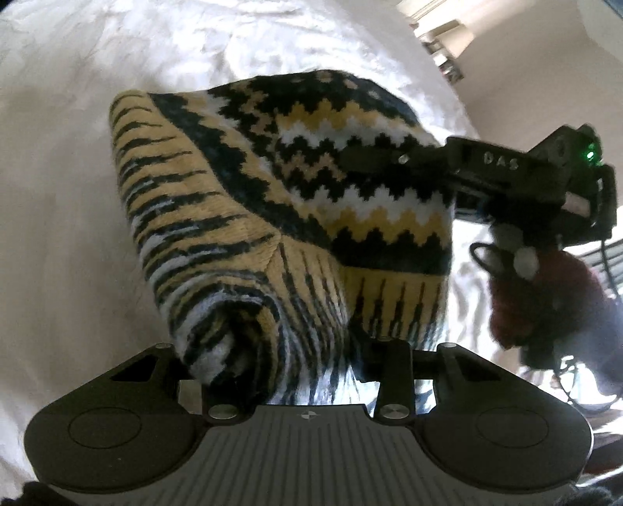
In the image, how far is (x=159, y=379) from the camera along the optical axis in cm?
7.1

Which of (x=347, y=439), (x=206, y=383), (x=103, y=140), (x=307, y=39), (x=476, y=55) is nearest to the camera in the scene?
(x=347, y=439)

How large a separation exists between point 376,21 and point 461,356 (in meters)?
1.102

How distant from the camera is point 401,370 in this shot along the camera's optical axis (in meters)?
0.082

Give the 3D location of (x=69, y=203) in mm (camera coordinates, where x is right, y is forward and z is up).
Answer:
(-144, 128, 35)

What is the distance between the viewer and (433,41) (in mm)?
1196

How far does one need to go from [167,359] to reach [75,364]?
8.2 centimetres

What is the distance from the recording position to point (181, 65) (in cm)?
21.5

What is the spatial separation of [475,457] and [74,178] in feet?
0.732

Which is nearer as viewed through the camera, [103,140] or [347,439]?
[347,439]

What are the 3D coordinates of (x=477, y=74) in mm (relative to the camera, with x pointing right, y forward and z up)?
(1056, 1302, 1176)

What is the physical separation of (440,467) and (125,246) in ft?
0.579

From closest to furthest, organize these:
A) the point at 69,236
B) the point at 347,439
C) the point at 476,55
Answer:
the point at 347,439, the point at 69,236, the point at 476,55

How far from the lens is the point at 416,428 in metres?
0.056

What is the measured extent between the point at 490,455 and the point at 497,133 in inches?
76.83

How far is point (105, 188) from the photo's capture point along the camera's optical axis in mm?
147

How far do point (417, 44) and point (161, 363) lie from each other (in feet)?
4.523

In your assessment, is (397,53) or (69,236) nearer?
(69,236)

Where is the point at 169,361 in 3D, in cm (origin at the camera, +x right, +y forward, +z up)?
(-4.5, 8.2, -3.2)

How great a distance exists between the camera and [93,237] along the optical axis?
0.442 ft

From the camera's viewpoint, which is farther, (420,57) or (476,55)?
(476,55)

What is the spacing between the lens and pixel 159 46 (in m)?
0.201

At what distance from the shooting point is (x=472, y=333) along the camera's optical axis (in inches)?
16.23
